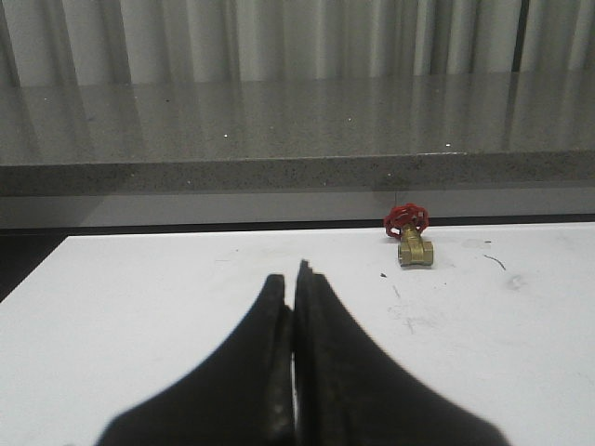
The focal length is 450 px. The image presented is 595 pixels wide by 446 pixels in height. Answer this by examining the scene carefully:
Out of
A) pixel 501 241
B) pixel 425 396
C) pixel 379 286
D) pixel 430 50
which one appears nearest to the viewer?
pixel 425 396

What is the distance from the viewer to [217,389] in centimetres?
6.9

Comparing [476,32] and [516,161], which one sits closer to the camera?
[516,161]

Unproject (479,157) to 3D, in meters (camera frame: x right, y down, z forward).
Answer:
(0.212, -0.053, 0.538)

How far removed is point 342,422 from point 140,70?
1108mm

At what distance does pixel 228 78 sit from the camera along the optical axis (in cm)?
108.2

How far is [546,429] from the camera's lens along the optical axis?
299 millimetres

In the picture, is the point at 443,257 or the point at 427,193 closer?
the point at 443,257

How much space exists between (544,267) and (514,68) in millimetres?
720

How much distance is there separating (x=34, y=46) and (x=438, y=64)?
921 mm

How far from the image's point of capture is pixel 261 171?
556 mm

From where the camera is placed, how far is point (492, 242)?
0.530 metres

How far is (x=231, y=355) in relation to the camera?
0.081m

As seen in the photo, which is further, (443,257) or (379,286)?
(443,257)

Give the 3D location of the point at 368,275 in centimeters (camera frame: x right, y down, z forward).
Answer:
(7.4, 7.7, 47.8)

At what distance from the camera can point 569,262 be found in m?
0.486

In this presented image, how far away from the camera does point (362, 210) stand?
1.904ft

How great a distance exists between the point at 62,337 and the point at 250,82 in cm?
78.3

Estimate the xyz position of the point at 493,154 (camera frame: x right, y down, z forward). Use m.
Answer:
(0.228, -0.056, 0.536)

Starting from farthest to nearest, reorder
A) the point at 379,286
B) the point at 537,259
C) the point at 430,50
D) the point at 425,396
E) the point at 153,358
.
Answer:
the point at 430,50 → the point at 537,259 → the point at 379,286 → the point at 153,358 → the point at 425,396

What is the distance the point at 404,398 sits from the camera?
0.067 meters

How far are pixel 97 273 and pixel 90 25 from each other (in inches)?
29.70

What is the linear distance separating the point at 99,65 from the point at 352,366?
45.31 inches
